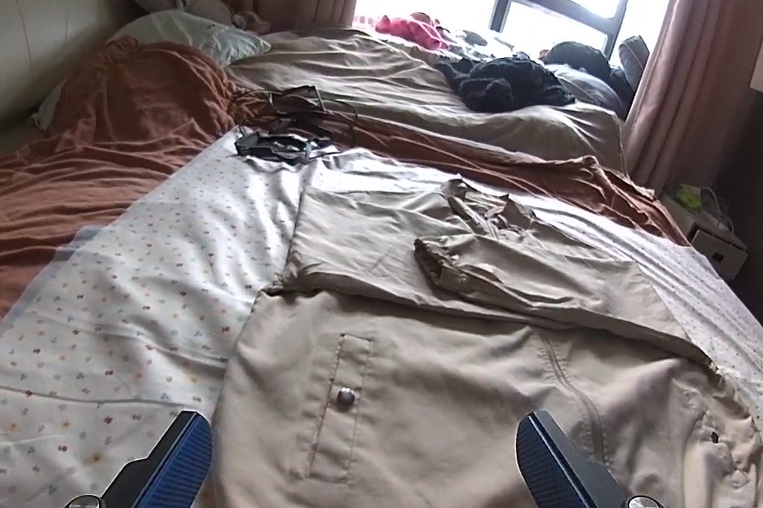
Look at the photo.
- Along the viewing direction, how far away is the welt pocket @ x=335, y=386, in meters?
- 0.351m
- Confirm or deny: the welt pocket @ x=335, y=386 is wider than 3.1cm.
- yes
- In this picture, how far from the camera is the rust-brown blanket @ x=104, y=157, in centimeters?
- 65.2cm
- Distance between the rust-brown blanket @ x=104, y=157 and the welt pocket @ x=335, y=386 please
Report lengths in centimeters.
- 60.9cm
